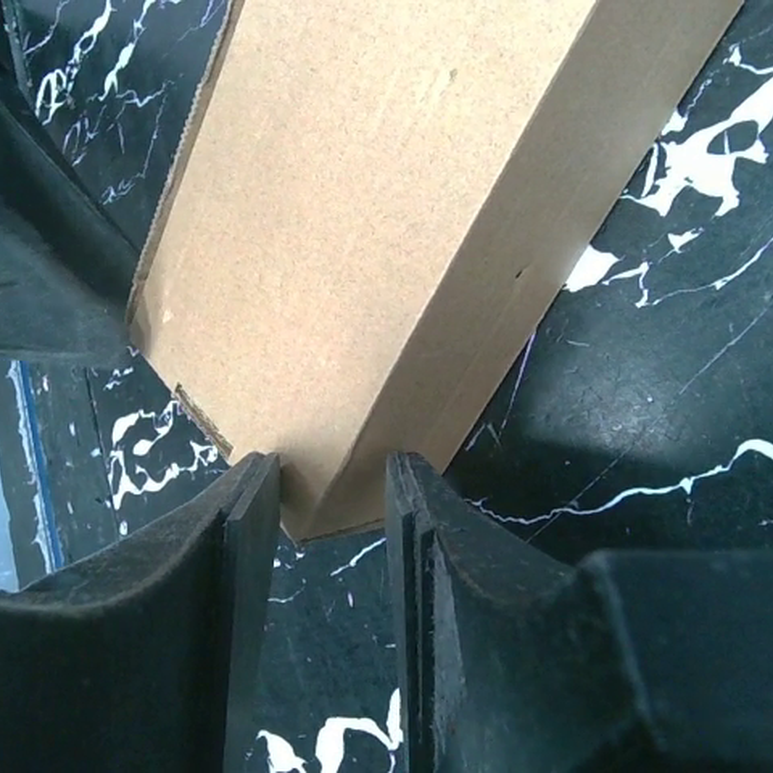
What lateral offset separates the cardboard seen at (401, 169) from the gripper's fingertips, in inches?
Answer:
right by 0.6
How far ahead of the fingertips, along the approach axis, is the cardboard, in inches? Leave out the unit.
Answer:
1.3
